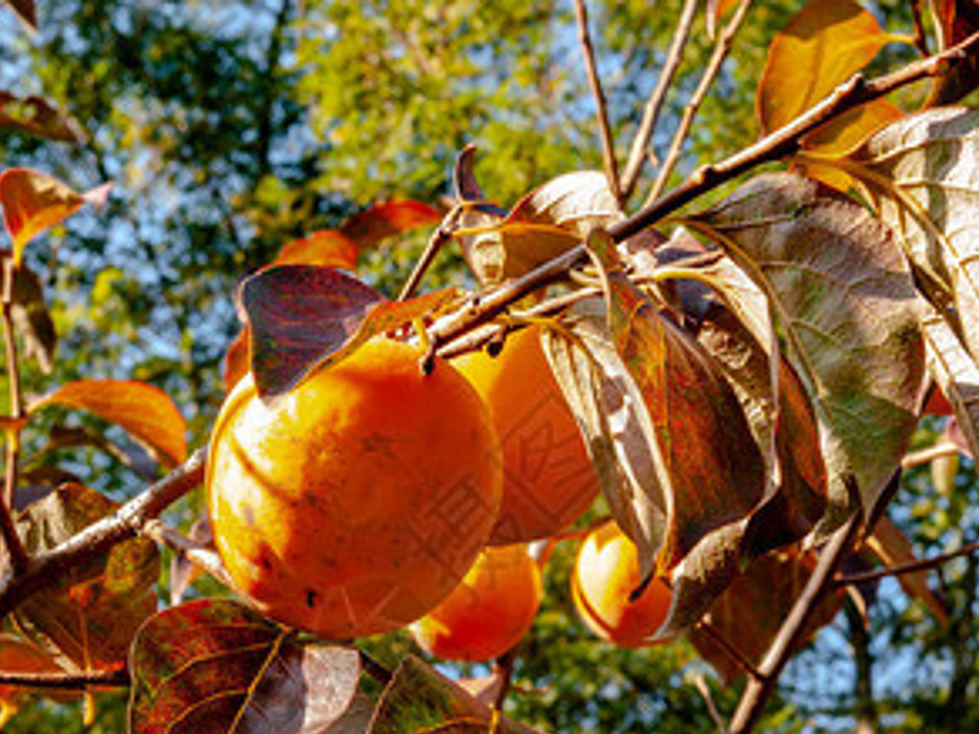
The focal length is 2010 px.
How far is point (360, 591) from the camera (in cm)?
47.9
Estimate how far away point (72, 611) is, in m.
0.554
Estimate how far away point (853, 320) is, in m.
0.432
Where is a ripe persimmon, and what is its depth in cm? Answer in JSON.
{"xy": [353, 491], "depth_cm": 46.9}
